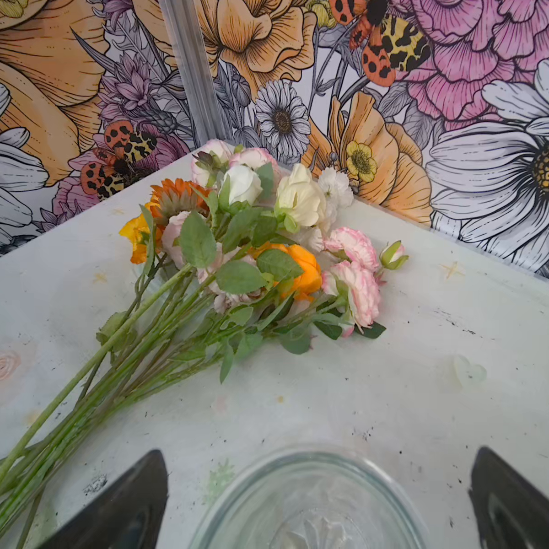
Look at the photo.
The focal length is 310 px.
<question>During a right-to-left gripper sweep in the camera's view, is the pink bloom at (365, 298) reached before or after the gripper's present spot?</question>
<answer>before</answer>
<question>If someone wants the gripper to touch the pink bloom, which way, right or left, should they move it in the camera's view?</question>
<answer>right</answer>
